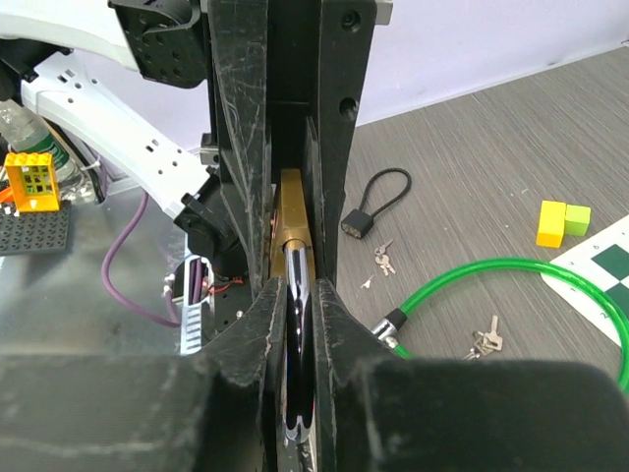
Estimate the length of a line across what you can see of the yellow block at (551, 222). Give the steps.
Real size ≈ 5.6 cm
Edges: (548, 247), (555, 201)
Size in the image = sqrt((555 - 548)^2 + (247 - 201)^2) = 47 px
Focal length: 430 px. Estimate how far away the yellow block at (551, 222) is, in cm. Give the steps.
Distance = focal length * real size / size in the image = 430 * 5.6 / 47 = 51.2 cm
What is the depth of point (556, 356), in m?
0.414
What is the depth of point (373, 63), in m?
0.735
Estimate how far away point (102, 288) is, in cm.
62.1
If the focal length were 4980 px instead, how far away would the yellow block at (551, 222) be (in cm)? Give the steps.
Distance = focal length * real size / size in the image = 4980 * 5.6 / 47 = 593.4 cm
